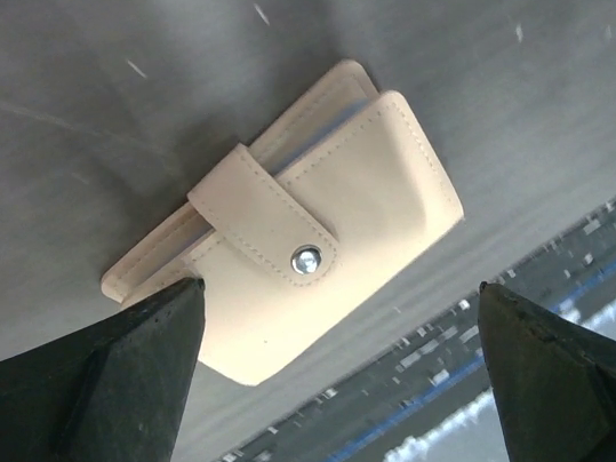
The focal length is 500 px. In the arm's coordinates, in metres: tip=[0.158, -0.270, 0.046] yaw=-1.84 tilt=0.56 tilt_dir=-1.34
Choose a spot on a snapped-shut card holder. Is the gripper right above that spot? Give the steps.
Snapped-shut card holder: pixel (325, 202)
Going straight down, the gripper lands at: (323, 265)
Gap right in the picture ≈ 0.004 m
Gap up in the picture ≈ 0.021 m
Picture right, in the arm's axes = (cos(yaw), sin(yaw)) = (cos(-1.84), sin(-1.84)) = (-0.266, -0.964)
Picture up, in the arm's axes = (-sin(yaw), cos(yaw)) = (0.964, -0.266)
Move = gap right × picture right + gap up × picture up = 0.004 × (-0.266, -0.964) + 0.021 × (0.964, -0.266) = (0.019, -0.009) m
New position = tip + move = (0.158, -0.270) + (0.019, -0.009) = (0.177, -0.279) m
Length of the move = √(0.019² + (-0.009)²) = 0.021 m
Lined up (within 0.02 m)? 0.021 ≥ 0.02, so no
